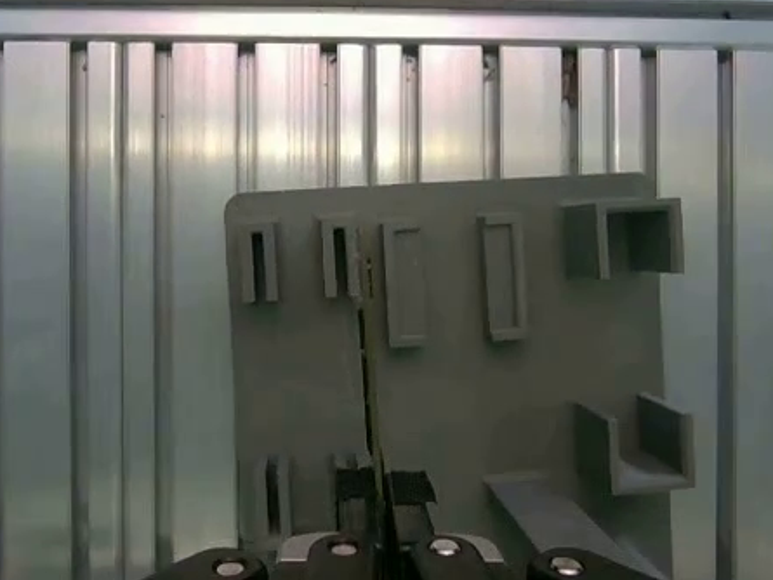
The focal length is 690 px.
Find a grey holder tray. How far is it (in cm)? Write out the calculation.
Pixel: (516, 306)
Edges: (237, 393), (662, 372)
Apparent span = √((662 - 237)² + (393 - 372)²) = 426 px
Actual span ≈ 20.5 cm
Distance = focal length × actual span / apparent span = 690 × 20.5 / 426 = 33.2 cm
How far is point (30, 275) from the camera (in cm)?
32.7
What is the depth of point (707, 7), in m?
0.344
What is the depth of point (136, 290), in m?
0.330
